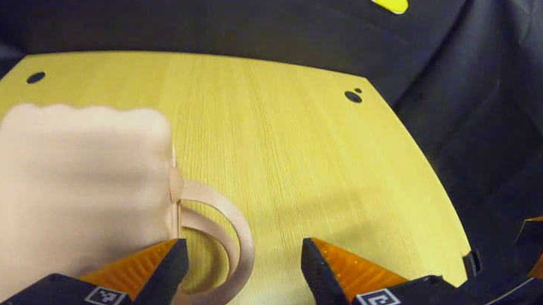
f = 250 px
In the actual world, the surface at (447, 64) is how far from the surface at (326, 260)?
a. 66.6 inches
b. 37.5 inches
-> b
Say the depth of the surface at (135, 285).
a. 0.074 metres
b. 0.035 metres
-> a
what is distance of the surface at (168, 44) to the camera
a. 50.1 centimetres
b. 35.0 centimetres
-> a
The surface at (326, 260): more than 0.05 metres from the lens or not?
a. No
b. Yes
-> b
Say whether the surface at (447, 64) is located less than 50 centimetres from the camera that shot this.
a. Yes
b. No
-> b
